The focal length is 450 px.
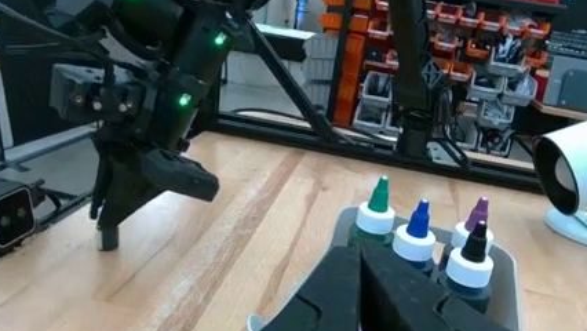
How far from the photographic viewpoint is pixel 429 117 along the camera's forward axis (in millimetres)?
709

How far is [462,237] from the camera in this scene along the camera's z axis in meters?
0.304

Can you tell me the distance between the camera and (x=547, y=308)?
40.5 centimetres

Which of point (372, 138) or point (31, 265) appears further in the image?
point (372, 138)

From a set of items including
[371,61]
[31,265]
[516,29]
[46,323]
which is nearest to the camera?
[46,323]

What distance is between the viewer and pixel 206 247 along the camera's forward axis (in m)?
0.436

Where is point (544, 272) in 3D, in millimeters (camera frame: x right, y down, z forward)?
(274, 116, 468)

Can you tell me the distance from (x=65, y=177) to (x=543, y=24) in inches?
100.39

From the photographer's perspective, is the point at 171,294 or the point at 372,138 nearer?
the point at 171,294

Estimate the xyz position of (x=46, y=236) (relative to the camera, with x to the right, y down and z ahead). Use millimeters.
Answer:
(-229, 66, 421)

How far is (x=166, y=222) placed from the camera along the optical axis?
473mm

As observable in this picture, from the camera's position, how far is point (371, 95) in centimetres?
243.6

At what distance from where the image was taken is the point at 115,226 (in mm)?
402

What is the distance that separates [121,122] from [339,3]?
2.411 metres

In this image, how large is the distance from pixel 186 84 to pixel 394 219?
19.7 centimetres

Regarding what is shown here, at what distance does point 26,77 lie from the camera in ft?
8.625

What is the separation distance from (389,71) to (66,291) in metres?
2.275

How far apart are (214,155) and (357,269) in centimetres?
60.6

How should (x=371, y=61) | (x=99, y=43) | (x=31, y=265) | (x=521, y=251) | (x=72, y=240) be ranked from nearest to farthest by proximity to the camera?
(x=99, y=43), (x=31, y=265), (x=72, y=240), (x=521, y=251), (x=371, y=61)

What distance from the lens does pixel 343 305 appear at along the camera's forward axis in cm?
7.1

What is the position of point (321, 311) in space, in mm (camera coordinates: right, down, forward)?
(4, 22, 68)

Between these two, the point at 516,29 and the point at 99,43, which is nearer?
the point at 99,43

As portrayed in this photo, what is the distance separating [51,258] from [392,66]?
7.365ft
